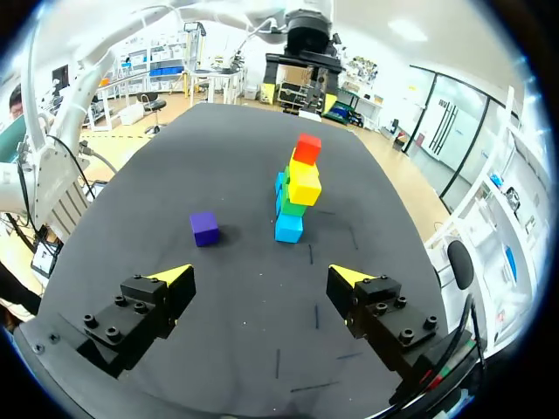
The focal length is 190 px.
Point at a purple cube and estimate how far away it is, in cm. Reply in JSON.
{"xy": [204, 229], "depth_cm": 20.7}
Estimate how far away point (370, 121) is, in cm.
372.4
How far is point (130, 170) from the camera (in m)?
0.296
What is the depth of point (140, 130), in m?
1.969
